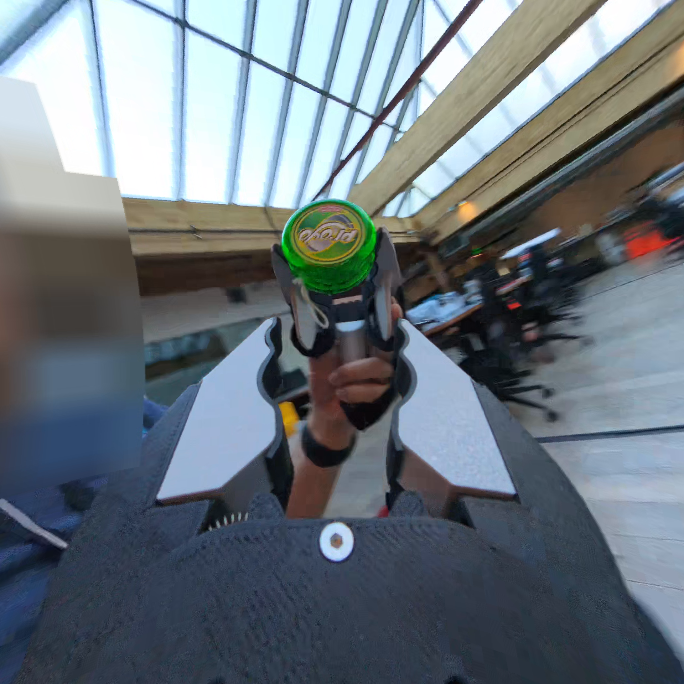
Q1. What's the camera-distance offset of the spot at 226,217 beyond the spot at 327,333? Report lengths in m. Reply in plain English.
A1. The additional distance from the camera to the spot at 226,217, beyond the spot at 327,333, is 4.37m.

Q2. Depth to the yoyo at 329,241, please. Report lengths in m. Reply in plain English.
A2. The image puts the yoyo at 329,241 at a depth of 0.17m.

Q3. Distance of the yoyo at 329,241 relative to the spot at 679,256? Report lengths in m. Reply in plain English.
A3. The direct distance between the spot at 679,256 and the yoyo at 329,241 works out to 7.02m.

Q4. Is the gap between the camera and the spot at 540,337 smaller than 2m? Reply YES or NO.
A4. NO

